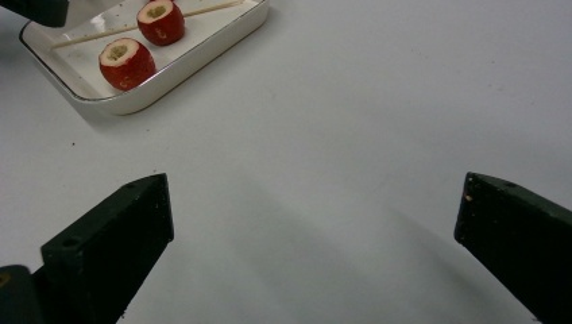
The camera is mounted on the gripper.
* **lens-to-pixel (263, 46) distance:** 19.5 cm
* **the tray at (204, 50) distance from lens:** 17.6 cm
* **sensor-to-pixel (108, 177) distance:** 15.0 cm
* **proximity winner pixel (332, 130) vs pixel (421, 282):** pixel (421, 282)
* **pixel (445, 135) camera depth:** 13.6 cm
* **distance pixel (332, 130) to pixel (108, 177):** 11.7 cm
